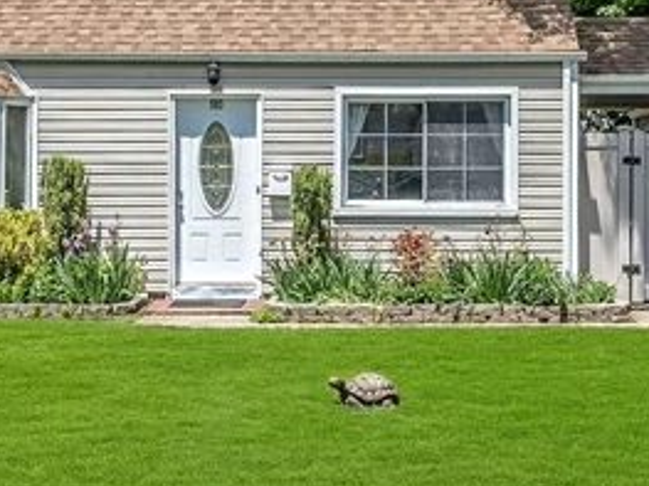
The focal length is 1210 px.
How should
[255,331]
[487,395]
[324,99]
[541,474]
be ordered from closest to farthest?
1. [541,474]
2. [487,395]
3. [255,331]
4. [324,99]

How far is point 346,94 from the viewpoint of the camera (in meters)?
13.5

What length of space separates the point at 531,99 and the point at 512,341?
12.4ft

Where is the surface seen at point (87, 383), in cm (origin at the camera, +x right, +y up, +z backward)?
(-168, -99, -861)

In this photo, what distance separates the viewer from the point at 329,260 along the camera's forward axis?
12898mm

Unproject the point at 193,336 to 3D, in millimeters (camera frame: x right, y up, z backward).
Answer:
(-1172, -829, -10859)

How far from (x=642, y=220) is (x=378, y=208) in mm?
3176

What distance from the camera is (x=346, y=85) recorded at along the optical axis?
13558mm

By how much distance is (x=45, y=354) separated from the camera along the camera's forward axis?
9825mm

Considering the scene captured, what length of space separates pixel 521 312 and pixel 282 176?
10.5ft

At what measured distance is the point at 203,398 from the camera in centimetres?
811

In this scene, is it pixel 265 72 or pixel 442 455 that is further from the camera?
pixel 265 72

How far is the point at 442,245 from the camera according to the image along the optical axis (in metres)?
13.5

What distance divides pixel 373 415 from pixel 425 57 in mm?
6643

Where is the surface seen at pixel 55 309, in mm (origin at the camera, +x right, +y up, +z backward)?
(-2723, -666, -12234)

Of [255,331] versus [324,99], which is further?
[324,99]

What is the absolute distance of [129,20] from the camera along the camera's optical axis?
45.4 feet

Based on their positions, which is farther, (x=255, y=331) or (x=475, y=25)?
(x=475, y=25)

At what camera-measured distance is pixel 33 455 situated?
6585 mm

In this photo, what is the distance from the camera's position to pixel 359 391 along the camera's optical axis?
7781 millimetres

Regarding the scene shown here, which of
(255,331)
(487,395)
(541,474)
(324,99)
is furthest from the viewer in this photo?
(324,99)

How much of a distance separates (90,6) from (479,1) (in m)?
4.59

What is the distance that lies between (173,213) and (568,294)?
14.8ft
